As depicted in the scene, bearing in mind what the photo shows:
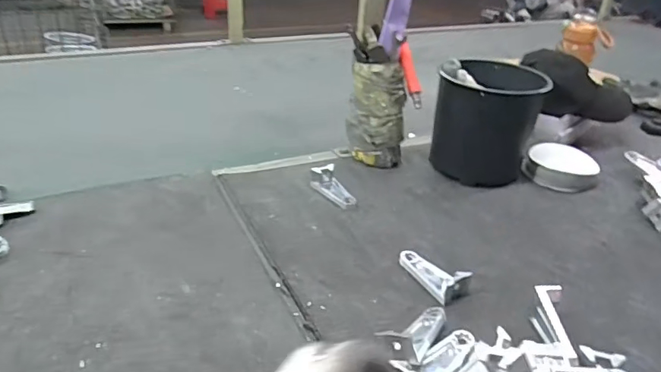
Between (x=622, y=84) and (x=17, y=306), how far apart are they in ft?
4.534

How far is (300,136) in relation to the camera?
109.5 cm

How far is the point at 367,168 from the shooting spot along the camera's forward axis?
0.896m

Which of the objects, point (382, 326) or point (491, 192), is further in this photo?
point (491, 192)

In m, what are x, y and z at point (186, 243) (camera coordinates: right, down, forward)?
(-0.193, 0.077, 0.672)

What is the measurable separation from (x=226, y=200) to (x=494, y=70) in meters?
0.531

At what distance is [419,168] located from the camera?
2.991 ft

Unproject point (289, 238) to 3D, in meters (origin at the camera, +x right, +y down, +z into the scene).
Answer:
(-0.058, 0.073, 0.700)

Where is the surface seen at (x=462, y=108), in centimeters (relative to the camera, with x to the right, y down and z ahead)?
(21.6, -12.6, 82.2)

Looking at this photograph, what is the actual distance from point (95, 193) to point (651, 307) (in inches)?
30.19

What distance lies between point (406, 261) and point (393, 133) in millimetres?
288

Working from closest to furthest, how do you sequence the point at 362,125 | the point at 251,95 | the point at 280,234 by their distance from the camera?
the point at 280,234 < the point at 362,125 < the point at 251,95

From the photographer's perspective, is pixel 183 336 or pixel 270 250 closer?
pixel 183 336

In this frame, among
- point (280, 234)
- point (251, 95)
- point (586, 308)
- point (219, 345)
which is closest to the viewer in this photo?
point (219, 345)

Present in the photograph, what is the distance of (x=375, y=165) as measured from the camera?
897 millimetres

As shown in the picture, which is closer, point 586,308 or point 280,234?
point 586,308

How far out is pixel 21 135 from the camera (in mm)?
1277

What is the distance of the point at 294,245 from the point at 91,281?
25.4 centimetres

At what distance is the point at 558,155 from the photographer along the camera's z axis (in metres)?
0.911

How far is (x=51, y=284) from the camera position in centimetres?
60.5

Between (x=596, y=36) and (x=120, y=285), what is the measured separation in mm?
1134

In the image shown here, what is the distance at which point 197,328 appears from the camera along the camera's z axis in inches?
21.45

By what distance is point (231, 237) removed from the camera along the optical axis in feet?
2.265
